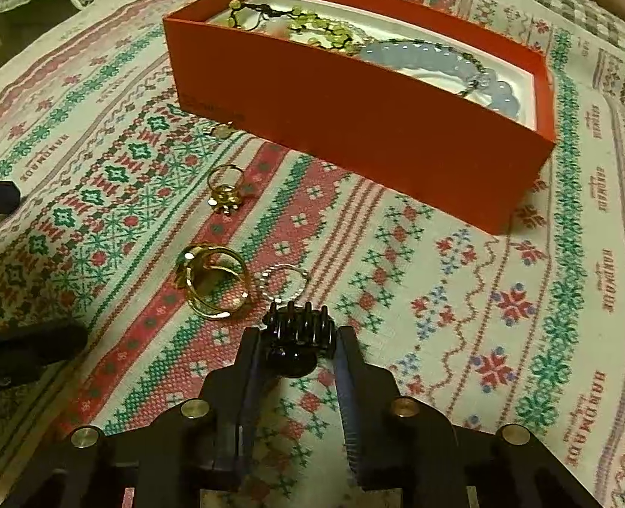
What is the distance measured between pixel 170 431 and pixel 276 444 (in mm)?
45

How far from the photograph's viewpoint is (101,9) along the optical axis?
0.33 meters

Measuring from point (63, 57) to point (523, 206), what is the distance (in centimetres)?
39.4

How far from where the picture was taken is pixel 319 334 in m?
0.11

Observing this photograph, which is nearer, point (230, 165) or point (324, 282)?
point (324, 282)

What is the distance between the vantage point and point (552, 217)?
15.9 cm

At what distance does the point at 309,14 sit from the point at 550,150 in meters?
0.14

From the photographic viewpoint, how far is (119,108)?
0.19 metres

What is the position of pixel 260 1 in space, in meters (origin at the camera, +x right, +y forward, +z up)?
(-0.030, 0.186, 0.153)

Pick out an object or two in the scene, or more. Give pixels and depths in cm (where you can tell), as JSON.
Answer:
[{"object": "red box", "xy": [358, 122], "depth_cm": 14.2}, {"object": "smaller gold ring", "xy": [227, 188]}, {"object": "yellow-green bead string", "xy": [316, 26]}, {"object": "patterned blanket", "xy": [478, 302], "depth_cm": 13.4}, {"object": "pale blue bead bracelet", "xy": [436, 59]}, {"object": "thin silver ring", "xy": [281, 279]}]

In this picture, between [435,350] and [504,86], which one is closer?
[435,350]

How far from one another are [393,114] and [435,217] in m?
0.05

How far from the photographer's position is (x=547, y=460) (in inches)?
2.16

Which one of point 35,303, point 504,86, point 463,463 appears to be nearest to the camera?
point 463,463

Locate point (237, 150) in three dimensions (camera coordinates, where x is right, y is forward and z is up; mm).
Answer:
(-35, 168, 49)

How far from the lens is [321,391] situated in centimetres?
11.5

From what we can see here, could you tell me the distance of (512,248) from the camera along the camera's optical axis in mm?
144

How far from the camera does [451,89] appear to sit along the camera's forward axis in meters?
0.15
